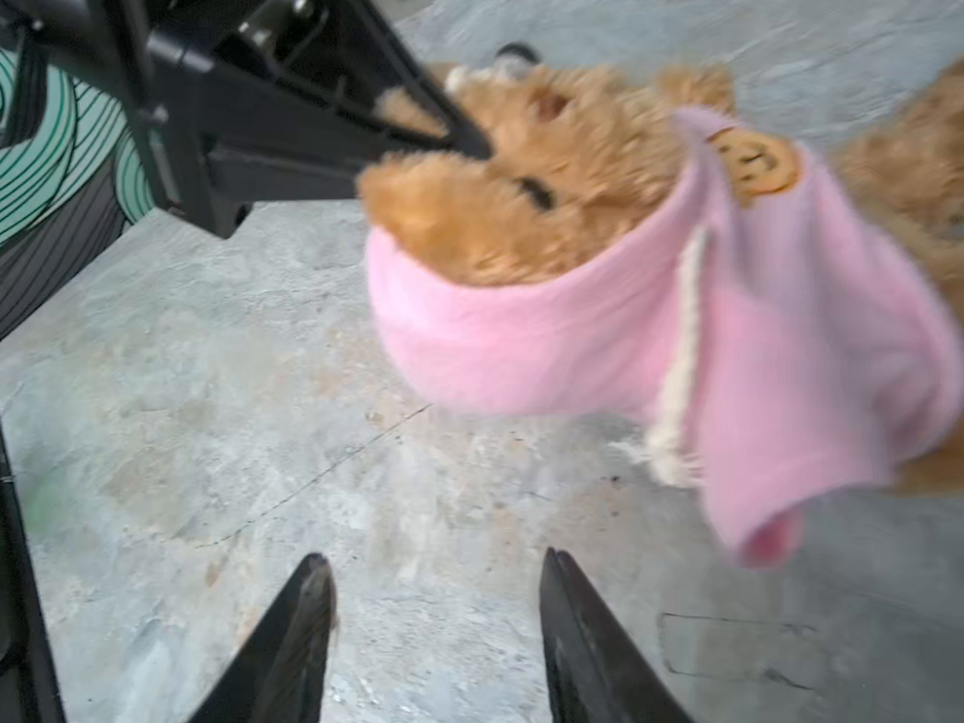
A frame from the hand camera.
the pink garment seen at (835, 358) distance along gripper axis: 39 millimeters
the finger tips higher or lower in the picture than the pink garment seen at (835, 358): lower
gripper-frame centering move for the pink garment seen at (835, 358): right by 102 millimeters, up by 22 millimeters
